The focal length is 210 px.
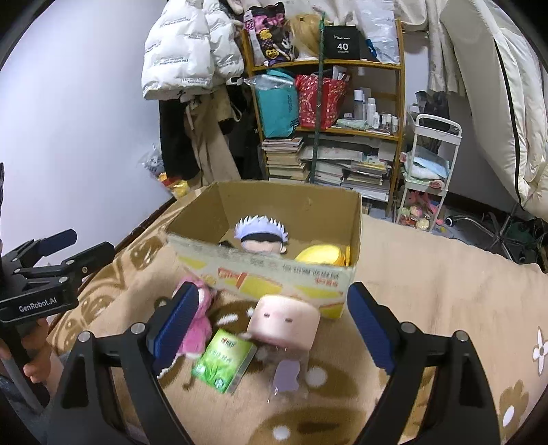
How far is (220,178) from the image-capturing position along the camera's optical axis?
116.4 cm

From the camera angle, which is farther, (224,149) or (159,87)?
(224,149)

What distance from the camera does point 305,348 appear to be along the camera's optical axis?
0.209m

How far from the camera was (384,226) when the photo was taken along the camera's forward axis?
38.9cm

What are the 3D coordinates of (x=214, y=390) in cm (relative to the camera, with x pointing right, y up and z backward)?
(-7.5, -20.7, -20.2)

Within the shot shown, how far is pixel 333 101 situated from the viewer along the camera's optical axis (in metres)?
0.775

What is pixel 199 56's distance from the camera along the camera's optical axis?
56.6 centimetres

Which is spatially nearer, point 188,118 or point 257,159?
point 188,118

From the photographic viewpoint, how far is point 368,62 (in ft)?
1.923

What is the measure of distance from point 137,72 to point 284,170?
1.075m

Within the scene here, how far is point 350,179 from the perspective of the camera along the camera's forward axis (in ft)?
3.297

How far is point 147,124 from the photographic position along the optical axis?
3.170 ft

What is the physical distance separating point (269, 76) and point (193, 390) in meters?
1.058

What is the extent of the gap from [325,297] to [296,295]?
3.6cm

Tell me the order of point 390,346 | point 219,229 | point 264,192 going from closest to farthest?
point 390,346
point 264,192
point 219,229

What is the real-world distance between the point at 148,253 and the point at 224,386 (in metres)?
0.348

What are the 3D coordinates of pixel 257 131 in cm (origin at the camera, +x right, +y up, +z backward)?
(-9.1, 53.6, -110.2)

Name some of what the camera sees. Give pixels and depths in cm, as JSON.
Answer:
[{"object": "pale square plush", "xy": [284, 323], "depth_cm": 21.3}, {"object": "yellow plush", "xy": [320, 255], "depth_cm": 27.6}, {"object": "white-haired doll", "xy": [260, 236], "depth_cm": 32.9}]
